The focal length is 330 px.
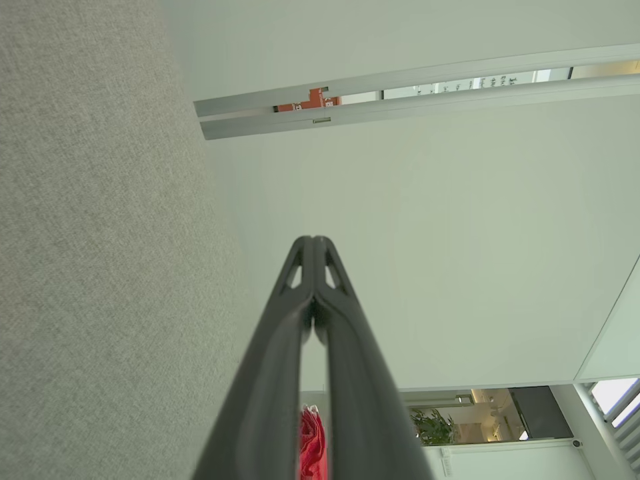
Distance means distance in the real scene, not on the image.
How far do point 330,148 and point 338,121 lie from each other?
5.6 centimetres

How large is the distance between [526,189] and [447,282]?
294 millimetres

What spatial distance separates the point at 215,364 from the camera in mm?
316

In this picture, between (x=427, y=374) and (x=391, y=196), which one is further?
(x=427, y=374)

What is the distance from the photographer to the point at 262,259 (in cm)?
83.8

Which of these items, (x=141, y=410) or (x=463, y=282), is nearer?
(x=141, y=410)

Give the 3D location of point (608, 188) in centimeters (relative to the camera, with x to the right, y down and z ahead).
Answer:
(61.1, -11.0, 69.3)

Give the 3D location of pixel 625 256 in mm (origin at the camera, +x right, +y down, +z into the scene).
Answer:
(740, 40, 797)

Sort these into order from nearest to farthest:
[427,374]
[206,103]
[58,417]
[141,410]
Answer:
[58,417] → [141,410] → [206,103] → [427,374]

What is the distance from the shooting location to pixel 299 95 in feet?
1.957

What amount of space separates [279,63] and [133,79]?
0.400 meters

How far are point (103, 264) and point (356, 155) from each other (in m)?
0.561

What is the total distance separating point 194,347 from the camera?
0.907 ft

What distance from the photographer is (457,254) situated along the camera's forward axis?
0.811 meters

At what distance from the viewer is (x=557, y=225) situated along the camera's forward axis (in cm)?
75.3

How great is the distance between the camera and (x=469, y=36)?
0.531 meters

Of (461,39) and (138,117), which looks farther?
(461,39)

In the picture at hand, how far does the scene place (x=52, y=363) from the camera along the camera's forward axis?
146 millimetres

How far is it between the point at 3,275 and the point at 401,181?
0.667 metres

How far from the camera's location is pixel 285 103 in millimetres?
608

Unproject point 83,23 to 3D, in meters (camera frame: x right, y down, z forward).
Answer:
(-0.142, -0.130, 0.176)

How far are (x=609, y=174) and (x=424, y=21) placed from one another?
1.662 ft

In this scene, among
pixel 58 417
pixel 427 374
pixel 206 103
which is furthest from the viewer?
pixel 427 374
